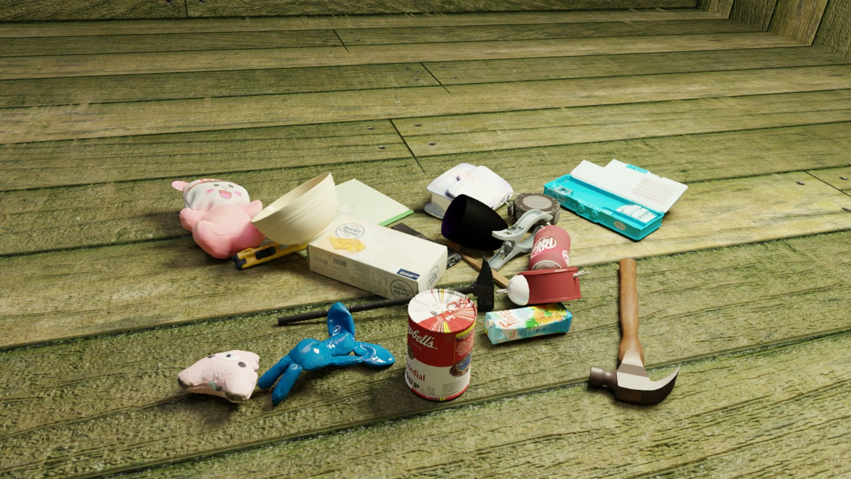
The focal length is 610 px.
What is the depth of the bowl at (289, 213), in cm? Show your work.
Edge pixels: (254, 226), (332, 175)
True size across the line of sight ≈ 15.3 cm
Size in the image = √((332 - 254)² + (226 - 175)²) = 93 px
Depth = focal length · true size / size in the image = 610 · 15.3 / 93 = 100.4 cm
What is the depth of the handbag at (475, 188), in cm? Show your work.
Edge pixels: (424, 208), (513, 193)
True size across the line of sight ≈ 17.8 cm
Size in the image = √((513 - 424)² + (208 - 193)²) = 90 px
Depth = focal length · true size / size in the image = 610 · 17.8 / 90 = 120.6 cm
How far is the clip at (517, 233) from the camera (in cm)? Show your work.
Edge pixels: (488, 259), (550, 223)
True size across the line of sight ≈ 12.7 cm
Size in the image = √((550 - 488)² + (259 - 223)²) = 72 px
Depth = focal length · true size / size in the image = 610 · 12.7 / 72 = 107.6 cm
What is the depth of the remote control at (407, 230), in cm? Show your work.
Edge pixels: (400, 223), (456, 263)
True size across the line of sight ≈ 12.3 cm
Size in the image = √((456 - 400)² + (263 - 223)²) = 69 px
Depth = focal length · true size / size in the image = 610 · 12.3 / 69 = 108.7 cm
